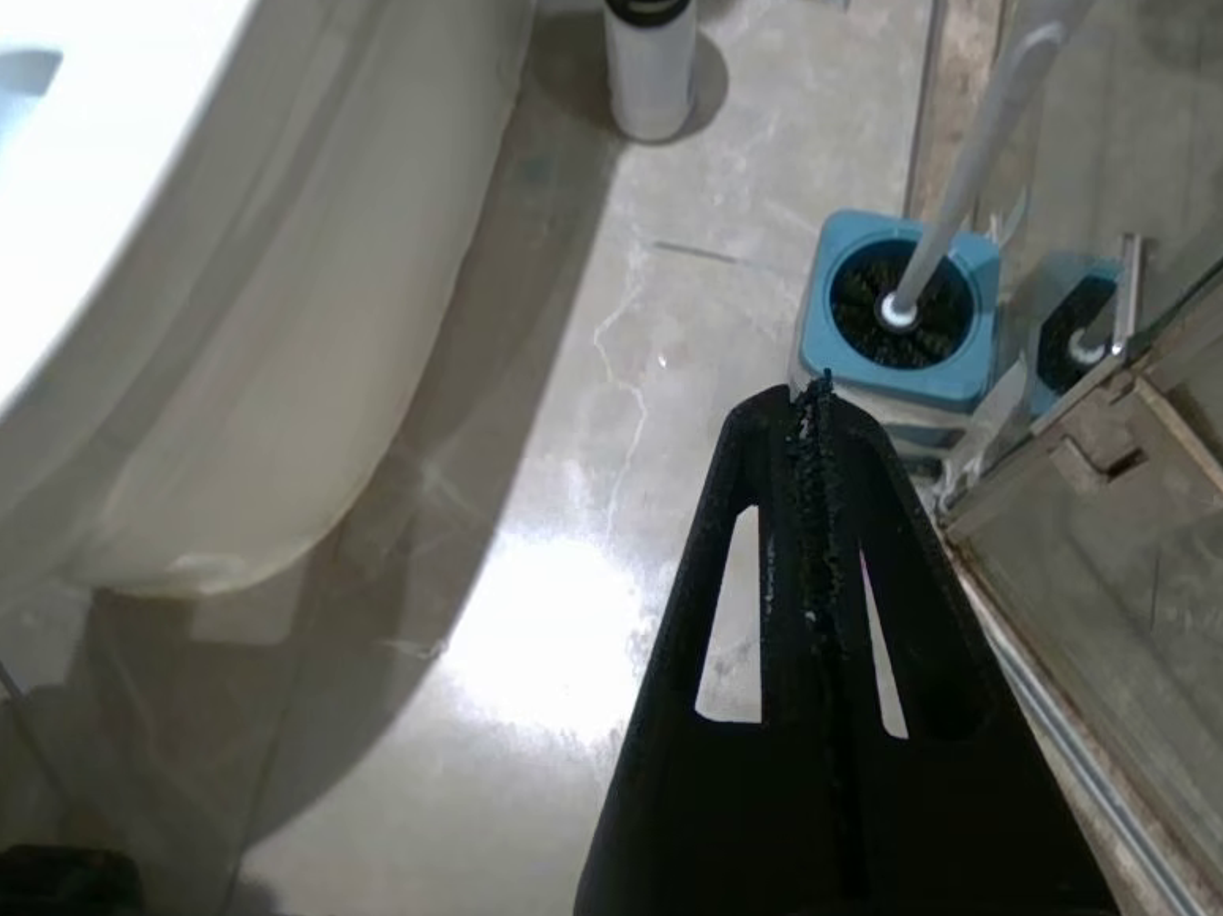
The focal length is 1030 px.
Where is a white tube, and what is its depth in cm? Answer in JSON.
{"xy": [656, 81], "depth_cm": 70.8}
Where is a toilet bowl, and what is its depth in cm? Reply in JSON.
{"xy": [95, 149], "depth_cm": 30.0}
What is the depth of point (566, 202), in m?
0.753
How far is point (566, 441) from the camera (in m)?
0.698
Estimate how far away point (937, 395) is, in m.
0.532
